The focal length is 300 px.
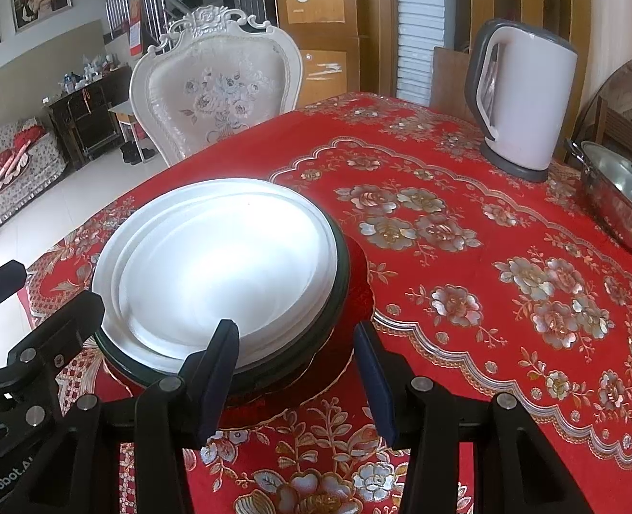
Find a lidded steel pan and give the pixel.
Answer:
[631,203]

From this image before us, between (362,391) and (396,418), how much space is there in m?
0.133

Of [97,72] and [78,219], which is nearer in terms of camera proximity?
[78,219]

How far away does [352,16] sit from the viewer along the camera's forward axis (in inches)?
31.77

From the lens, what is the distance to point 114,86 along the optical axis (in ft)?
7.258

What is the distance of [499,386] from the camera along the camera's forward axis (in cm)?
18.2

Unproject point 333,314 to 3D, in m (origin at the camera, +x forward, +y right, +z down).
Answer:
(0.152, 0.009, 0.030)

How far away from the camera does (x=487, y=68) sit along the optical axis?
311mm

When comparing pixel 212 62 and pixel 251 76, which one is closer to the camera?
pixel 212 62

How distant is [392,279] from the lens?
261 mm

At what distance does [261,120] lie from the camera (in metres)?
0.799

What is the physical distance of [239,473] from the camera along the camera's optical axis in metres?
0.150

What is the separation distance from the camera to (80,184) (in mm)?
2022

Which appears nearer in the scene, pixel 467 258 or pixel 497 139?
pixel 467 258

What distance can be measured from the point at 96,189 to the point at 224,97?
77.54 inches

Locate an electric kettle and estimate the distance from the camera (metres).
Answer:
(525, 97), 0.314 metres

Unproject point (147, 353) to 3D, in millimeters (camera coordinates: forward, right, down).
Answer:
(129, -85, 50)

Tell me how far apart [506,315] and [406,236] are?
13.0 cm

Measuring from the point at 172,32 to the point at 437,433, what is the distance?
901 millimetres
